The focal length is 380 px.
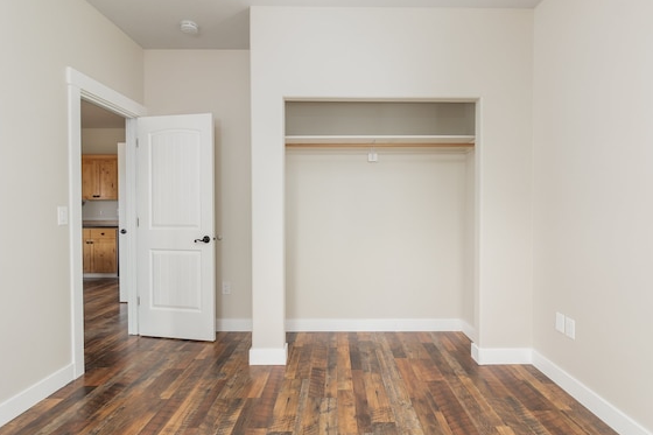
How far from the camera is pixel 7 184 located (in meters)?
2.25

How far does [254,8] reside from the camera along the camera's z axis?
2.97m

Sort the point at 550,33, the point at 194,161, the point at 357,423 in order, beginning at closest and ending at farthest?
1. the point at 357,423
2. the point at 550,33
3. the point at 194,161

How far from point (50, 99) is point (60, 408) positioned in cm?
195

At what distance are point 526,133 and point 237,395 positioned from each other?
2.86 metres

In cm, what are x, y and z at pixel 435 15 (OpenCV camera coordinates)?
(86, -159, 297)

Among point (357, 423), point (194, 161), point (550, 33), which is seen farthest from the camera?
point (194, 161)

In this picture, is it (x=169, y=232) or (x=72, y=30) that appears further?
(x=169, y=232)

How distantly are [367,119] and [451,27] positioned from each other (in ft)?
3.50

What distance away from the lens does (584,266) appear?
236 cm

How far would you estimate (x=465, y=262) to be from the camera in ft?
12.0

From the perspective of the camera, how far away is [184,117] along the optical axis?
353 cm

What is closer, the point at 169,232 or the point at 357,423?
the point at 357,423

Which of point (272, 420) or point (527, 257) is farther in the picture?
point (527, 257)

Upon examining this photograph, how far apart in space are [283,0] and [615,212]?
8.67 feet

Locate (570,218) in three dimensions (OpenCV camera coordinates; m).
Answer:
(1.64, 0.01, 2.51)

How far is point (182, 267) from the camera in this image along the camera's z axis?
3.58 meters

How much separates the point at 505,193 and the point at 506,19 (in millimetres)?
1372

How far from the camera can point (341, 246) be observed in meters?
3.75

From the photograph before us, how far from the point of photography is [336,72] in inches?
117

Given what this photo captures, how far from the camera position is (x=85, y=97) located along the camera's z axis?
2939 mm

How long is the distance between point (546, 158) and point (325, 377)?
2.27 m

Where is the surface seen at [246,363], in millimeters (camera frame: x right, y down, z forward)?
(-625, 1145, 3017)
